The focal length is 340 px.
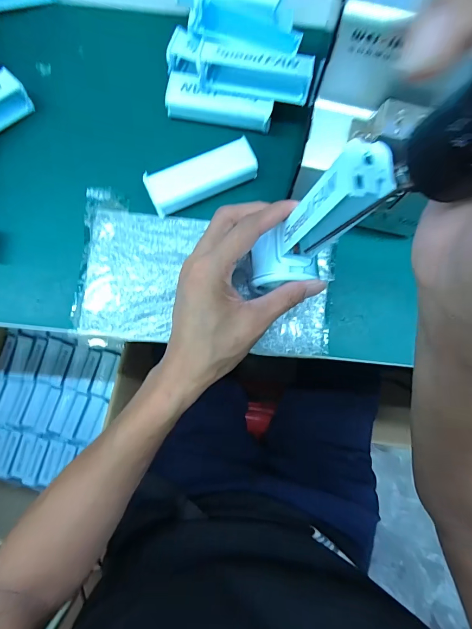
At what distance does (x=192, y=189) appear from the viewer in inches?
12.37

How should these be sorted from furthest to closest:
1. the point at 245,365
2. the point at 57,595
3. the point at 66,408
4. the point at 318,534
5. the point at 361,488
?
the point at 245,365, the point at 66,408, the point at 361,488, the point at 318,534, the point at 57,595

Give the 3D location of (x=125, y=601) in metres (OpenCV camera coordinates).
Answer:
(-0.091, 0.236, 0.277)

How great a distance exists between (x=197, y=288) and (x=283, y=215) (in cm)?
8.2

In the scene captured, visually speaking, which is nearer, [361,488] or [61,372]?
[361,488]

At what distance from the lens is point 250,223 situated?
0.239m

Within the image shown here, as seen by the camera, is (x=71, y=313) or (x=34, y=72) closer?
(x=71, y=313)

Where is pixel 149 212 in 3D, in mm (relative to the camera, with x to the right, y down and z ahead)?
(-84, -98, 325)

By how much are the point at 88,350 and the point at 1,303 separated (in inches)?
21.32

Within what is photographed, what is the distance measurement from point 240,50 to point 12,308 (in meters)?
0.307

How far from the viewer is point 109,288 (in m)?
0.309

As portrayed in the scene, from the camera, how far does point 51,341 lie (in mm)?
817

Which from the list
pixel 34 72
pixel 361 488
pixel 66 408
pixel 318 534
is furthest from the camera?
pixel 66 408

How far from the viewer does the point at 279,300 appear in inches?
10.06

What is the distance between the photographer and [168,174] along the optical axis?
0.306m

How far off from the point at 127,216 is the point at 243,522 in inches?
13.91

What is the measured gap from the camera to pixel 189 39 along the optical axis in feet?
1.052

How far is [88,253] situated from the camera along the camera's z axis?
12.49 inches

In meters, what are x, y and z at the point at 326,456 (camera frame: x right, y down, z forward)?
(0.135, 0.212, 0.501)

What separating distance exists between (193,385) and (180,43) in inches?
12.58

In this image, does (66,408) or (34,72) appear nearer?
(34,72)

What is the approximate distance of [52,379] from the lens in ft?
2.663

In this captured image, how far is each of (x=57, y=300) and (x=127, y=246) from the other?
0.081 meters
